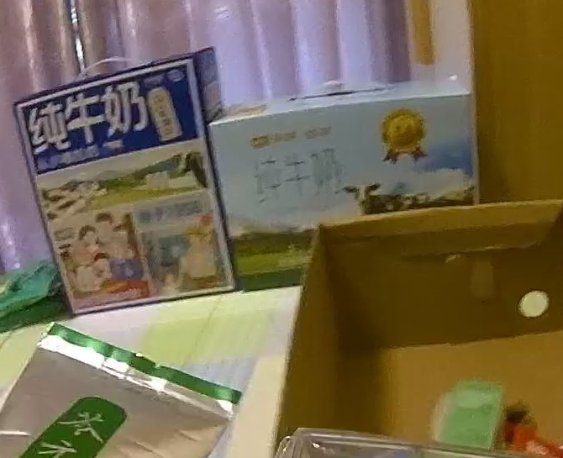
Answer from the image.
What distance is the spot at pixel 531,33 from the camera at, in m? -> 0.716m
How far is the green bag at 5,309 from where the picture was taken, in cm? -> 75.1cm
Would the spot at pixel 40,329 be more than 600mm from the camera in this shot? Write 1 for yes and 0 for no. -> 1
